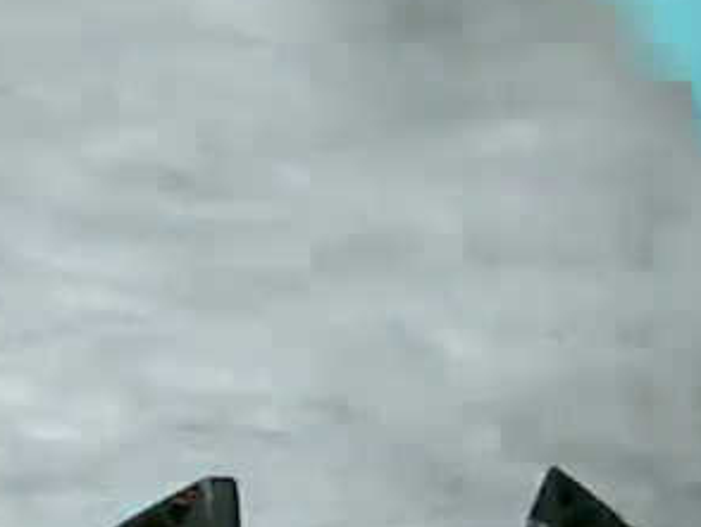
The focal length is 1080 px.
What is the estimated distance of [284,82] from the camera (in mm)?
169

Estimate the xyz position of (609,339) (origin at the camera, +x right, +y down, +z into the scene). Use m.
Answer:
(0.045, 0.013, 0.192)

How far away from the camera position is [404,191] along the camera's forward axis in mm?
178

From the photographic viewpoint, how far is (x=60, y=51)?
16.3cm

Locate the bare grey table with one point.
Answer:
(146,134)

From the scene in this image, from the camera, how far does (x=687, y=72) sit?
17.3cm

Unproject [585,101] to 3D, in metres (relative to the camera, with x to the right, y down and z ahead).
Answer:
(0.036, -0.025, 0.174)

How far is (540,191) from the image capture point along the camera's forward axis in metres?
0.180

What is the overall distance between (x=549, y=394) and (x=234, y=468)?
59 millimetres

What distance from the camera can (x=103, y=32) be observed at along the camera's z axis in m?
0.163

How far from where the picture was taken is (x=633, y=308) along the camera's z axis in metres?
0.190

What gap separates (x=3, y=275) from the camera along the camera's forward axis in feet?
0.583

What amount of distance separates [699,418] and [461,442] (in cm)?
4.3

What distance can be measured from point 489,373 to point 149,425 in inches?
2.44

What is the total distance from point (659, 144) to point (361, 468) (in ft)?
0.252
